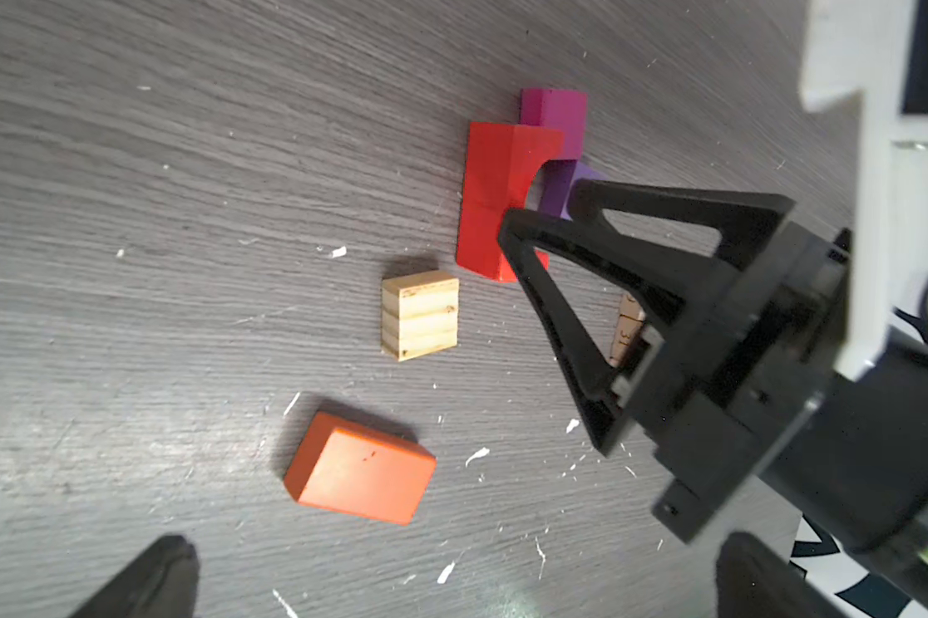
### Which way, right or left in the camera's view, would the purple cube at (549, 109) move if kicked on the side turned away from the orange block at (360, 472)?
left

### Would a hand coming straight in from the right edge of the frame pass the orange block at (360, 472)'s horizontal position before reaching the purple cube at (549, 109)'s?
no

